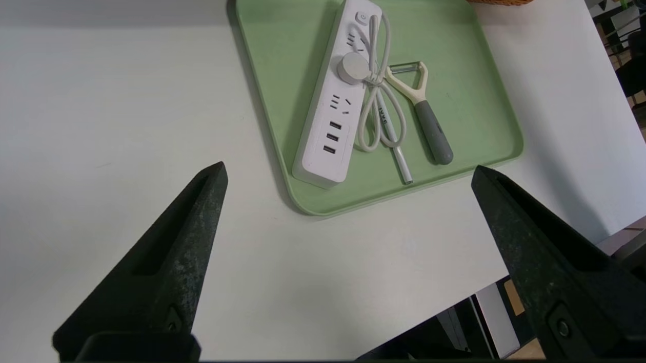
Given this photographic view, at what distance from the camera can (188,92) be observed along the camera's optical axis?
0.32 meters

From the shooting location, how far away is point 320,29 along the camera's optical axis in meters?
0.40

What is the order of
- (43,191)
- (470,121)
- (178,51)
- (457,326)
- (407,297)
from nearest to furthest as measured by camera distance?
(43,191) → (178,51) → (407,297) → (470,121) → (457,326)

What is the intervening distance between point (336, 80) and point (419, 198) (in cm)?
17.0

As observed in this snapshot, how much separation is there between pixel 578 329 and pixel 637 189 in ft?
2.45

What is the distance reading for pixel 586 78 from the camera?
2.077 feet

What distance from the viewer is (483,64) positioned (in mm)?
509

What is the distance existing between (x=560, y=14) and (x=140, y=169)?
799 millimetres

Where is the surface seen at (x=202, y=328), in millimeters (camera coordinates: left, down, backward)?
(100, 123, -273)

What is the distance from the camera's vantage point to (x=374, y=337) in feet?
1.09

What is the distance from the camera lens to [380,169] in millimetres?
382

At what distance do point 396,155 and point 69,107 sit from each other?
12.70 inches

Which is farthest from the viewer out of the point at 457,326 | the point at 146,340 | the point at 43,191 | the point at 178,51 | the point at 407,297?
the point at 457,326

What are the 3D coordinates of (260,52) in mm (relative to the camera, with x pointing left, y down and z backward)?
(67, -139, -358)

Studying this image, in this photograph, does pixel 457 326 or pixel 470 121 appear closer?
pixel 470 121

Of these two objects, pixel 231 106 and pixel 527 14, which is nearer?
pixel 231 106

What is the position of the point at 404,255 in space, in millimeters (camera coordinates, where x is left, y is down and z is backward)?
(-91, 83, -369)

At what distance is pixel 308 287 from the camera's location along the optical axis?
0.32 meters

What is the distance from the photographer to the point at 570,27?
25.91 inches

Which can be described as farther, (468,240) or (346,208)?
(468,240)

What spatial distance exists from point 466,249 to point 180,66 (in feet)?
1.25

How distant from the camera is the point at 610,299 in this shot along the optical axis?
0.07 meters

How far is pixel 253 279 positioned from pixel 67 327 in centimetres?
24.5
